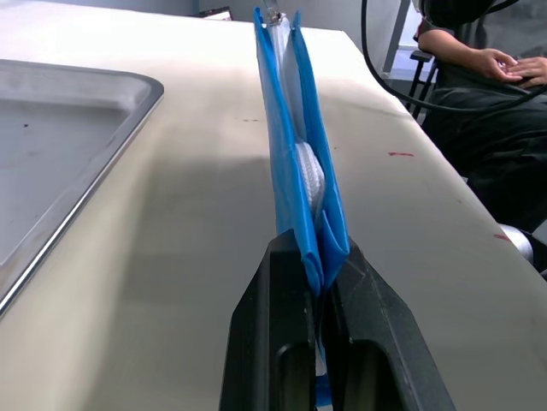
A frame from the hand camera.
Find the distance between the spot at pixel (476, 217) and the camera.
approx. 21 centimetres

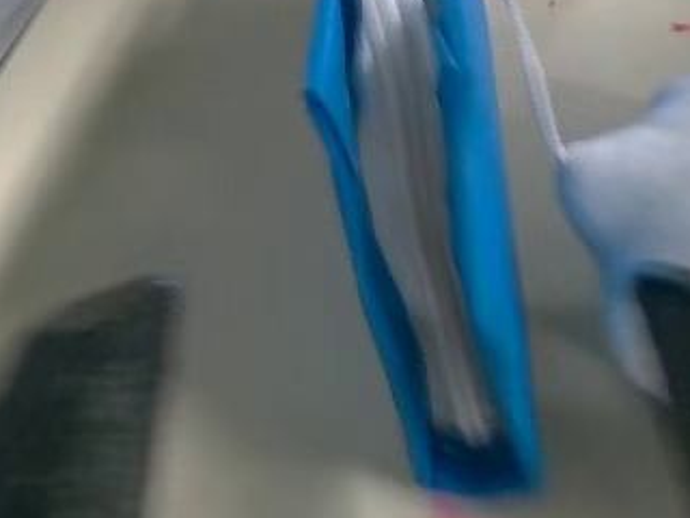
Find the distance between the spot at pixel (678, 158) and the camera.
approx. 14 centimetres

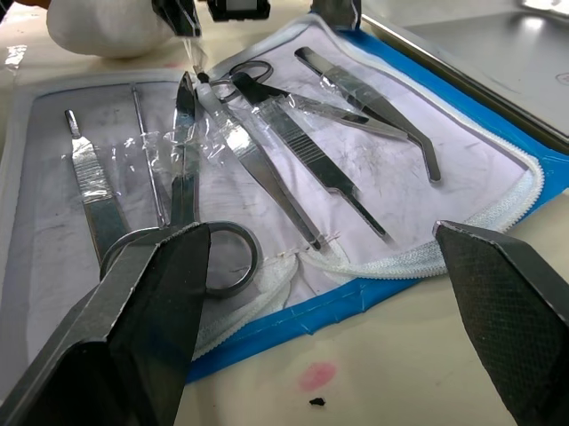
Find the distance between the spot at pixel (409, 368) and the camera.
approx. 8 centimetres

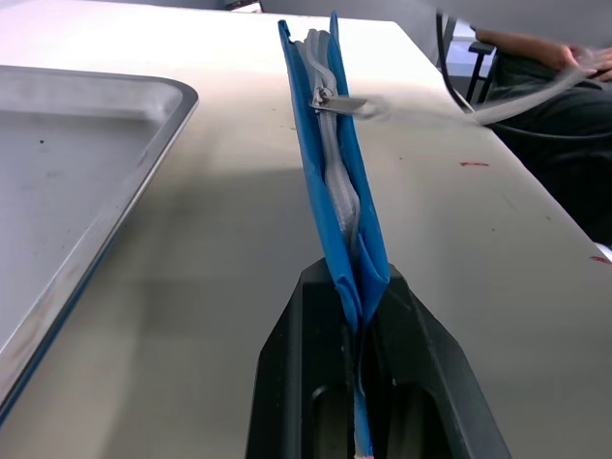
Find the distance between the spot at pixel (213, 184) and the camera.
approx. 22 centimetres

